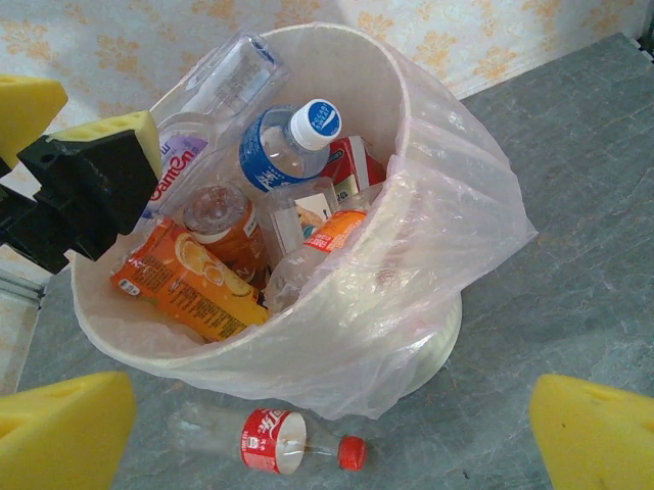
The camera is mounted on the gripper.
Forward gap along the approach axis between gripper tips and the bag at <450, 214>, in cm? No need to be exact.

~12 cm

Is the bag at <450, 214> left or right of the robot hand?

right

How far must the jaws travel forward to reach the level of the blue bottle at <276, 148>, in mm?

~228 mm

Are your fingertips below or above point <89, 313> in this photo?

below

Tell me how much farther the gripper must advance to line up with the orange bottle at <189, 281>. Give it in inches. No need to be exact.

~7 in

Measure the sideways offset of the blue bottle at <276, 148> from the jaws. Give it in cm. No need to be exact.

left by 4 cm

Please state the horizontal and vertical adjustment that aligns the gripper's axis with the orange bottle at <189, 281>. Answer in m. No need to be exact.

left by 0.11 m, then down by 0.08 m

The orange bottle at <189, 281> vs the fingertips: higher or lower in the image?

higher

